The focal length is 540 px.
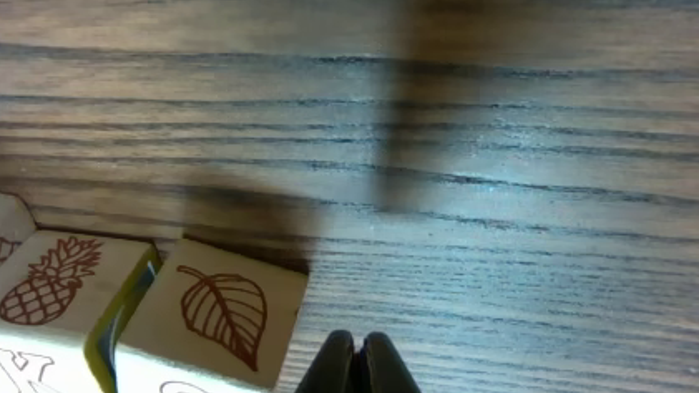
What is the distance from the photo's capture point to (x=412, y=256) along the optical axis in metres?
0.11

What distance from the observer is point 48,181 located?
0.389 feet

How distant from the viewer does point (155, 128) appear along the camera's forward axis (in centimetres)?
10.3

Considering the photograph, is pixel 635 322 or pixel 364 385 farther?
pixel 635 322

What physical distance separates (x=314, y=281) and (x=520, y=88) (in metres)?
0.06

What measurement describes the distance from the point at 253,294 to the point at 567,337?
0.07 m

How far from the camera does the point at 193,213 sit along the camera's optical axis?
0.12 metres

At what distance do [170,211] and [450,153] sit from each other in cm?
6.2

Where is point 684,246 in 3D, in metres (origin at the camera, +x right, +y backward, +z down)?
(0.061, -0.098, 0.009)

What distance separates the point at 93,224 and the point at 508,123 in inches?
3.75

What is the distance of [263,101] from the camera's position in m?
0.09

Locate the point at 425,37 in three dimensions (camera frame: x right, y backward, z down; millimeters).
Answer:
(12, -81, -24)

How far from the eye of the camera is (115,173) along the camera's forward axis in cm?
11.3

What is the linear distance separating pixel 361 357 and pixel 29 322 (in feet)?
0.22

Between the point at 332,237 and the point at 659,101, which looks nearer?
the point at 659,101

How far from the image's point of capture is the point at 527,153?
91mm

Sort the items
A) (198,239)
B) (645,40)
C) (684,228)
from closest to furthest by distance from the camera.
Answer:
(645,40) < (684,228) < (198,239)

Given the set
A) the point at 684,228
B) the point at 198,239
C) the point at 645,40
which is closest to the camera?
the point at 645,40

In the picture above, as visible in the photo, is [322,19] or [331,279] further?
[331,279]

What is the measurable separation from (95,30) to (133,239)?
0.172 feet

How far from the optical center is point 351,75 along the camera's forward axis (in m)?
0.09

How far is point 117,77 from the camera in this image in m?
0.10

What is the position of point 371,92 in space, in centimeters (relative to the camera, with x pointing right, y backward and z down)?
(0.4, -8.9, -1.8)
